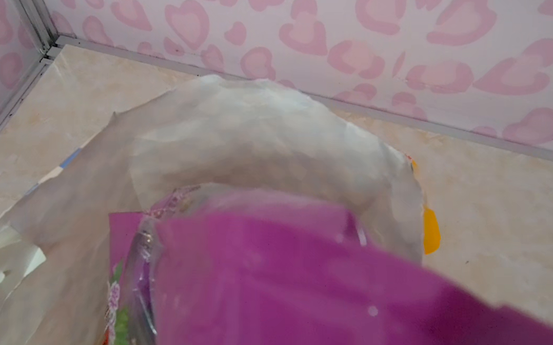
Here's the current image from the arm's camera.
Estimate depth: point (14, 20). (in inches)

Approximately 22.8 inches.

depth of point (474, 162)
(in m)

Approximately 0.531 meters.

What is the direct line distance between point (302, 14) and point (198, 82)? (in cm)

Approximately 37.7 centimeters.

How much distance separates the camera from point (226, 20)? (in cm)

Approximately 54.7 centimeters.

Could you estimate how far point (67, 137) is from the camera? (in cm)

Approximately 49.6 centimeters.

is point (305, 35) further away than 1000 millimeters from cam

No.

